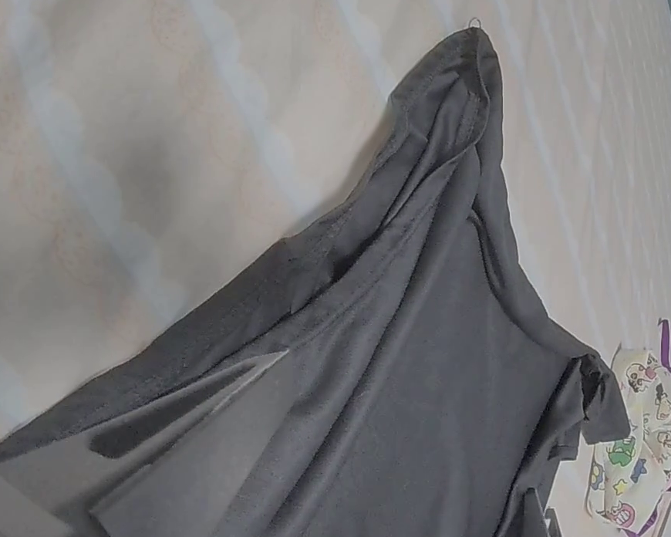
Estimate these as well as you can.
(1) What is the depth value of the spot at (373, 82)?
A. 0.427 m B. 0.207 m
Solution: B.
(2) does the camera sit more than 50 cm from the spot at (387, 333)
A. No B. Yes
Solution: A.
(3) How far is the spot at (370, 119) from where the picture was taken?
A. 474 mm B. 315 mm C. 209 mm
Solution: C.
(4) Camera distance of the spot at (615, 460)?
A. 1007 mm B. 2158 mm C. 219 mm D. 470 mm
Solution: D.
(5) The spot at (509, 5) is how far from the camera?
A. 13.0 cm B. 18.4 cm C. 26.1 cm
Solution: C.
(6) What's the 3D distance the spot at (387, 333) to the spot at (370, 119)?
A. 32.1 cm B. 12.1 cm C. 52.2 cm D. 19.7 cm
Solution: B.
